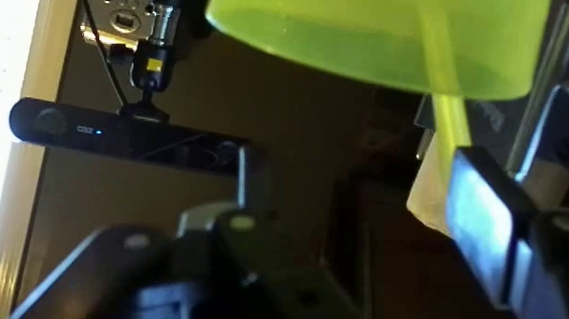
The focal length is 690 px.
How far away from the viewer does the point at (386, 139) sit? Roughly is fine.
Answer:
58 inches
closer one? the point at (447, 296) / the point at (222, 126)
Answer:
the point at (447, 296)
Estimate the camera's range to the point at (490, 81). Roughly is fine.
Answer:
6 inches
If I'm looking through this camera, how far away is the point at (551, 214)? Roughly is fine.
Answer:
5 inches
